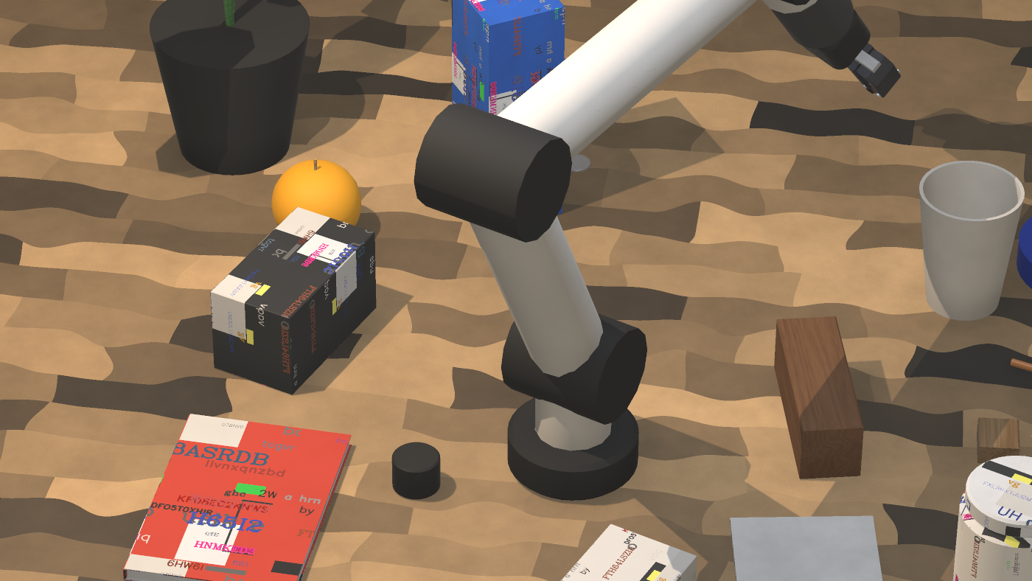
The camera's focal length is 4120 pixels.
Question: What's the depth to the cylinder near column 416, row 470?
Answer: Somewhere near 312 centimetres.

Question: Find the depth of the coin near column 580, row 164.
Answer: I'd estimate 349 centimetres.

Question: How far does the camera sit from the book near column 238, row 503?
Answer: Maybe 311 centimetres.

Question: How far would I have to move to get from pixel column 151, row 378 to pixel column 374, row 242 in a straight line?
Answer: Roughly 21 centimetres in a straight line.

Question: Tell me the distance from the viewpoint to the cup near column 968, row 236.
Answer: 326 centimetres from the camera.

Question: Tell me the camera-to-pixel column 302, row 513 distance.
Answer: About 310 centimetres from the camera.

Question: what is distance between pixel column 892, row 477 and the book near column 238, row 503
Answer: It comes to 50 centimetres.

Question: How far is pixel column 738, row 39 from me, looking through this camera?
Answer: Pixel column 738, row 39 sits about 365 centimetres away.

